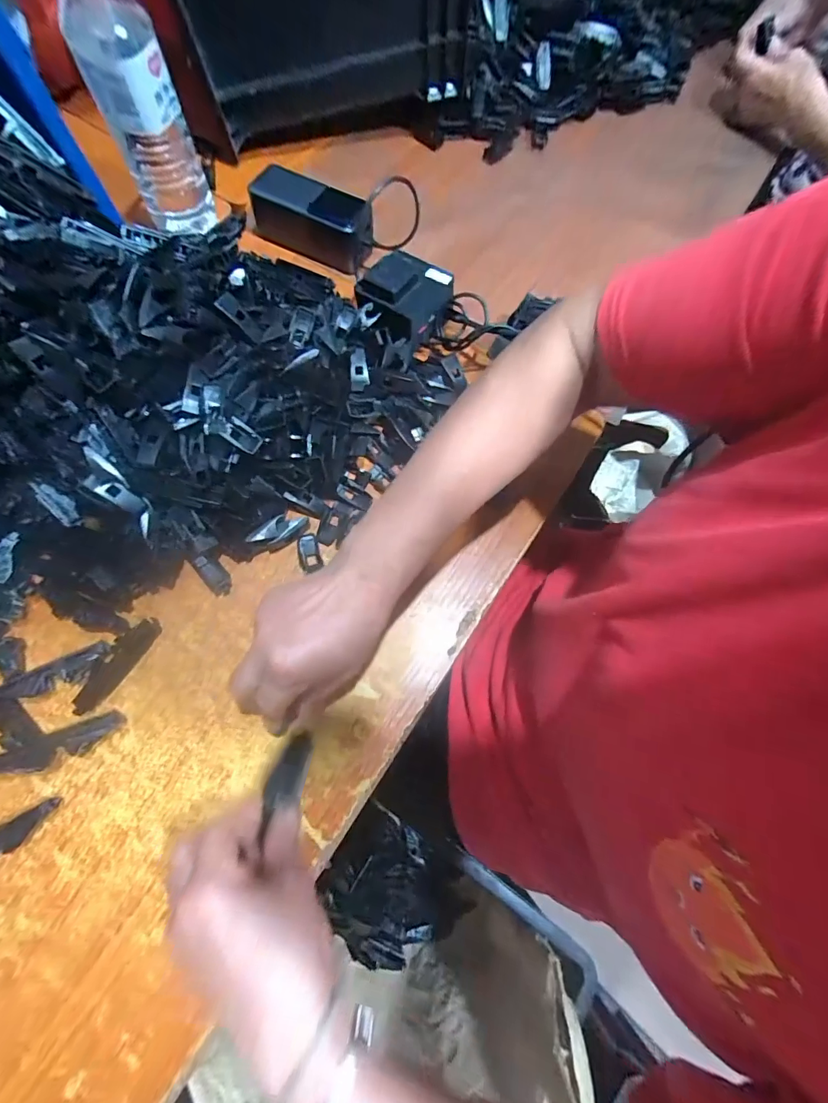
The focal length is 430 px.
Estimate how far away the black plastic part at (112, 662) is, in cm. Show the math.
Edge pixels: (155, 619), (75, 715)
True span ~ 9.8 cm
Apparent span = sqrt((155 - 75)**2 + (715 - 619)**2) = 125 px
Distance from the camera = focal length * true span / apparent span = 430 * 9.8 / 125 = 33.7 cm
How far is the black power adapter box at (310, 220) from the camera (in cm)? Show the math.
Edge pixels: (248, 191), (372, 242)
True span ~ 14.8 cm
Apparent span = sqrt((372 - 248)**2 + (242 - 191)**2) = 134 px
Distance from the camera = focal length * true span / apparent span = 430 * 14.8 / 134 = 47.5 cm
